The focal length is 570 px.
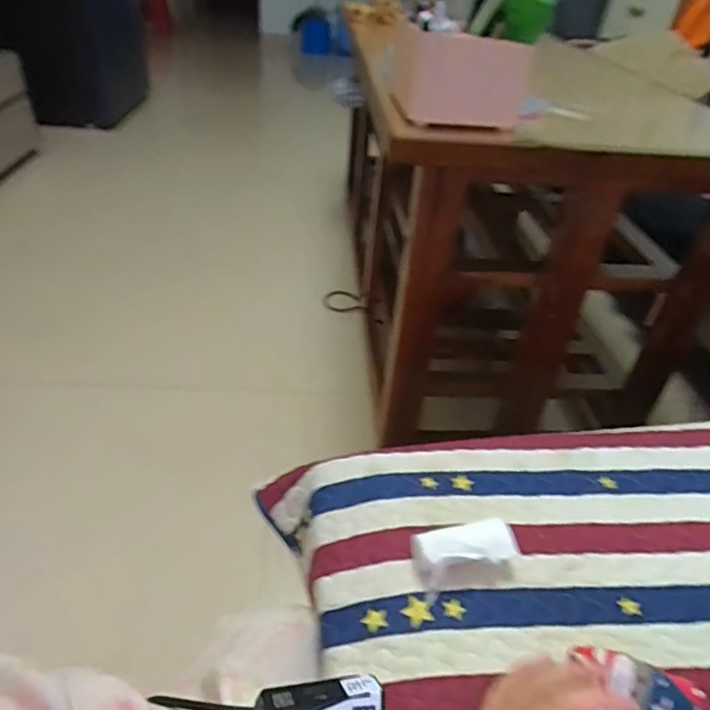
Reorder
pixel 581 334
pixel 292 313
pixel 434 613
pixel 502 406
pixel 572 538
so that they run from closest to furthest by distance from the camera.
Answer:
pixel 434 613
pixel 572 538
pixel 502 406
pixel 581 334
pixel 292 313

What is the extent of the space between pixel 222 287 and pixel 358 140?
866mm

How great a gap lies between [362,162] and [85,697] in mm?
1713

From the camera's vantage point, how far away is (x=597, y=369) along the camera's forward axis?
1.24 m

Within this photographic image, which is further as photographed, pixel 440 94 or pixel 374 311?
pixel 374 311

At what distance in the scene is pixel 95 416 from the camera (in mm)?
1429

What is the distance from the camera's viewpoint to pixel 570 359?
1.27 m

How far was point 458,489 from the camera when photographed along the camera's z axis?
2.034 feet

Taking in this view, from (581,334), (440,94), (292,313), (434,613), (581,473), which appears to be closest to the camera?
(434,613)

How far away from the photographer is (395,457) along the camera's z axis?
2.162 ft

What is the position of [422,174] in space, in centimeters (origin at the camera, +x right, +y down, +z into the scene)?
(9.8, -26.2, 82.5)

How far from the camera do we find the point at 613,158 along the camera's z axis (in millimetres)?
822

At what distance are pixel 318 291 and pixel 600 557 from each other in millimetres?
1279

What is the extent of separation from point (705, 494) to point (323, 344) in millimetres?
1114

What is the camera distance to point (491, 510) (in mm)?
595

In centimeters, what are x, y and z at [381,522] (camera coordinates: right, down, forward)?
(2.7, 17.4, 58.9)

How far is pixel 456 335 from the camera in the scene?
1290 mm

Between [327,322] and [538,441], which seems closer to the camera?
[538,441]

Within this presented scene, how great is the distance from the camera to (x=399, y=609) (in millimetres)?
515

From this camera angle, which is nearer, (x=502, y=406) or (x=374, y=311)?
(x=502, y=406)

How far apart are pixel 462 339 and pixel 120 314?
3.188 ft

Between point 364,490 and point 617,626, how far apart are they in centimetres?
27.0

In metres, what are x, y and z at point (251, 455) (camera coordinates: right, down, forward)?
(-0.288, 0.280, 1.580)
